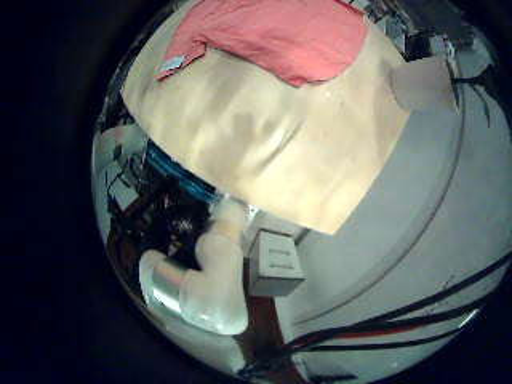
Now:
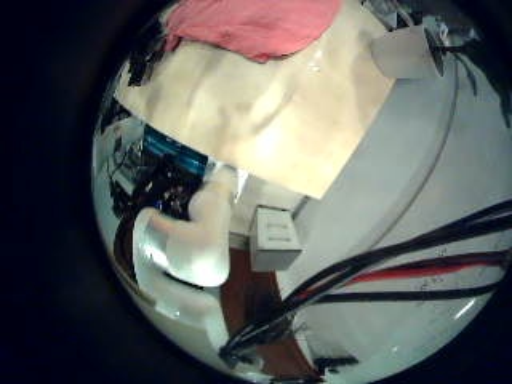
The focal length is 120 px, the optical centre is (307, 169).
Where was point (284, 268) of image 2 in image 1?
[284, 294]
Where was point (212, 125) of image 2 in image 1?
[222, 153]
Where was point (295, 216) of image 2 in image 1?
[298, 242]
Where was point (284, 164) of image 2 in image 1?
[298, 199]
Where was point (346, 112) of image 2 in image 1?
[365, 146]
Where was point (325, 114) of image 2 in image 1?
[345, 148]
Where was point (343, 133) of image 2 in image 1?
[361, 167]
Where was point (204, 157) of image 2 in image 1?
[211, 187]
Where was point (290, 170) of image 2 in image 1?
[304, 205]
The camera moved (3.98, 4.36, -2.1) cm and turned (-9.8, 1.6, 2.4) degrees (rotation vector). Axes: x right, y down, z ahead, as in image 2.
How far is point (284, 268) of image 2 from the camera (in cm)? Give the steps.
In image 1: (284, 294)
Lens distortion: too large to triangulate
Depth ~ 101.9 cm
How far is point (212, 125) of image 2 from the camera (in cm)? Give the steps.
In image 1: (222, 153)
Lens distortion: too large to triangulate
Depth ~ 24.4 cm
